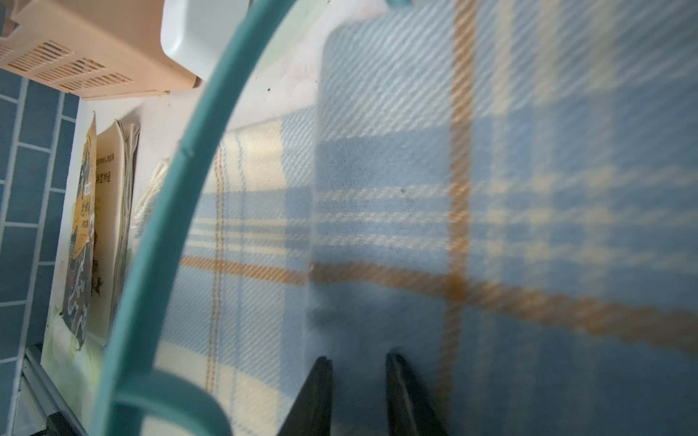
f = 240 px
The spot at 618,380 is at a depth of 63 millimeters.
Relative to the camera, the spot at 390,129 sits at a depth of 92 millimeters.
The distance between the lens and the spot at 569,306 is 68 millimeters.
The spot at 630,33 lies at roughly 62 millimeters from the camera.
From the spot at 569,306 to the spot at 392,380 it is 55 millimeters.
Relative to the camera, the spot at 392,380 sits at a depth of 80 millimeters.
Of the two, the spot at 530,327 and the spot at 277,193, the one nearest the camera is the spot at 530,327.
